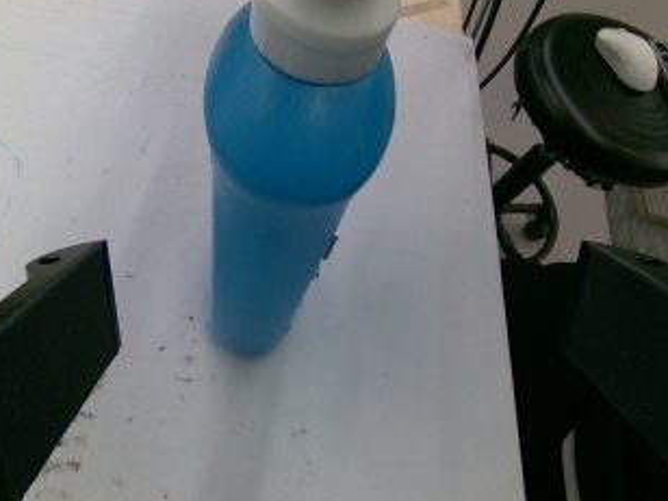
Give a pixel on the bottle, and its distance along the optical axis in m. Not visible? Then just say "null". (x=289, y=191), 0.115 m
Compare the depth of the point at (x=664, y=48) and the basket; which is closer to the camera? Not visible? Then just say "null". null
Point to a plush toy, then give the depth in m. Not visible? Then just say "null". null
